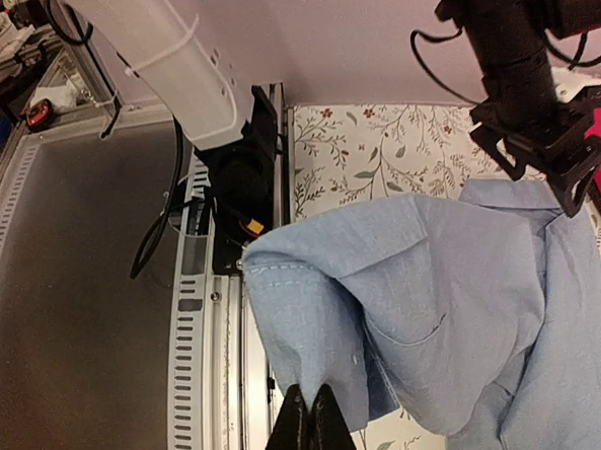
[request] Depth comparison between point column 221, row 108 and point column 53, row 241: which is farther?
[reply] Point column 53, row 241.
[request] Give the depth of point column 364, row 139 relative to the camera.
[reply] Approx. 19 inches.
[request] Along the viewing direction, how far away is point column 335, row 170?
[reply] Approx. 18 inches.
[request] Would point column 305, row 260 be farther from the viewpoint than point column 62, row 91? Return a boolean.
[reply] False
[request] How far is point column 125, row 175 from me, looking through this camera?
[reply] Approx. 18 inches.
